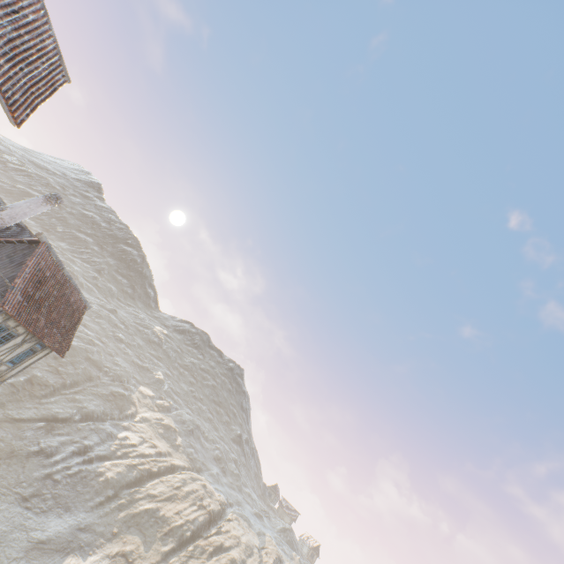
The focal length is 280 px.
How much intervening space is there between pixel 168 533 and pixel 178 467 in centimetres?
1388

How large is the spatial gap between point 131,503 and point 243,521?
22105mm

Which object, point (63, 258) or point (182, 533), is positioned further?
point (63, 258)

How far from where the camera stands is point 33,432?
30.2m

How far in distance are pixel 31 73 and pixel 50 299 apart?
11.1 metres

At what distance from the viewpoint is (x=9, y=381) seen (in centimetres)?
3236

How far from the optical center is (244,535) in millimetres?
41777

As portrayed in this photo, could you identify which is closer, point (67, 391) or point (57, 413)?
point (57, 413)

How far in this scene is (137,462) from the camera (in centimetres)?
3817

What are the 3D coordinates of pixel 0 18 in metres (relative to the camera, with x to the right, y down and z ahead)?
(-8.52, -7.94, 8.50)

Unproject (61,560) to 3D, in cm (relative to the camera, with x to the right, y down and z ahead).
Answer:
(-1831, 2306, 2326)

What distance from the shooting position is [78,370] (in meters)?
43.9

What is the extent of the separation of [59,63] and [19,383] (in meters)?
37.4

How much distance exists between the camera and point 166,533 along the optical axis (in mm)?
32038

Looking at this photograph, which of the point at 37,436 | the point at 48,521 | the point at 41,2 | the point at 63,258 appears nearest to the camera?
the point at 41,2

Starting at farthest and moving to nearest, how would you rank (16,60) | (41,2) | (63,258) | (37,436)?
(63,258) → (37,436) → (41,2) → (16,60)

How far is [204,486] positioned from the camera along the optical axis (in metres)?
44.1

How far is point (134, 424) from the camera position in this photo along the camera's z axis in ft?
151

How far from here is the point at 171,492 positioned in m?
38.1

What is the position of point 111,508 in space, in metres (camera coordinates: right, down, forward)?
(-18.36, 24.33, 30.21)

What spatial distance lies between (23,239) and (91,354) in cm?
4440

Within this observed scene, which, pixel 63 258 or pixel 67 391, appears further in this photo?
pixel 63 258

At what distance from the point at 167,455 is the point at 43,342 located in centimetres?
3984
